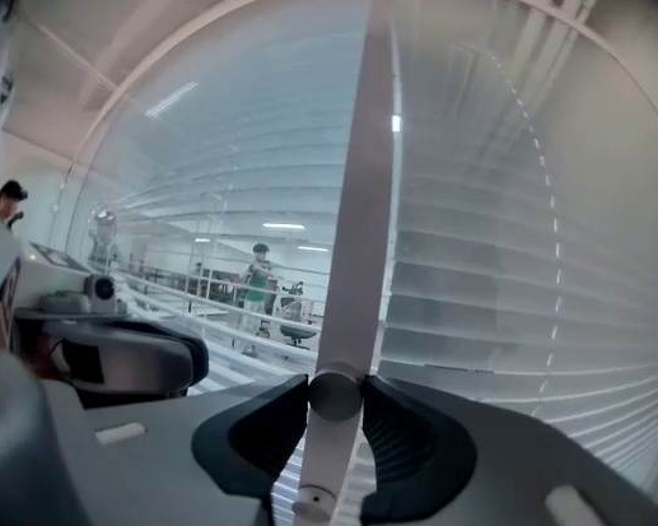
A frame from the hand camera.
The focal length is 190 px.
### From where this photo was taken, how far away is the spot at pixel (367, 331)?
11cm

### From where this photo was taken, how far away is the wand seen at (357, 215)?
12cm

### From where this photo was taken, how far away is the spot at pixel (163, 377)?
6cm

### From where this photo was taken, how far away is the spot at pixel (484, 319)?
12cm

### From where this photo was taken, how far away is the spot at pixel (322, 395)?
9cm

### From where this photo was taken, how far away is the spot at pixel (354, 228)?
12cm

